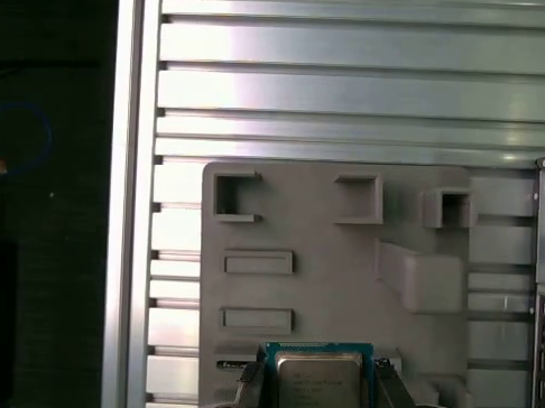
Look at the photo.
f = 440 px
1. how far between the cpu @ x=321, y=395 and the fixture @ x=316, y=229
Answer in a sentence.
The direct distance between the cpu @ x=321, y=395 and the fixture @ x=316, y=229 works out to 217 mm.
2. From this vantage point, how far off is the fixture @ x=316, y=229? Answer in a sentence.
The fixture @ x=316, y=229 has a depth from the camera of 360 mm.
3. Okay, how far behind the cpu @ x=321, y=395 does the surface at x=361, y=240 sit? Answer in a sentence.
The camera's distance to the surface at x=361, y=240 is greater than its distance to the cpu @ x=321, y=395 by 209 mm.
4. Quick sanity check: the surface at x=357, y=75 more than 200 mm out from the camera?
Yes
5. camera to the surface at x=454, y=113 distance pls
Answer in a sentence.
The depth at the surface at x=454, y=113 is 362 mm.
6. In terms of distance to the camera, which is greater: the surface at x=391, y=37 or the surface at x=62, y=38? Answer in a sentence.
Between the surface at x=62, y=38 and the surface at x=391, y=37, the one that lies farther from the camera is the surface at x=62, y=38.
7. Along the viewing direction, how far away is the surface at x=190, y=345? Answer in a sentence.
Along the camera's viewing axis, the surface at x=190, y=345 is 372 mm out.
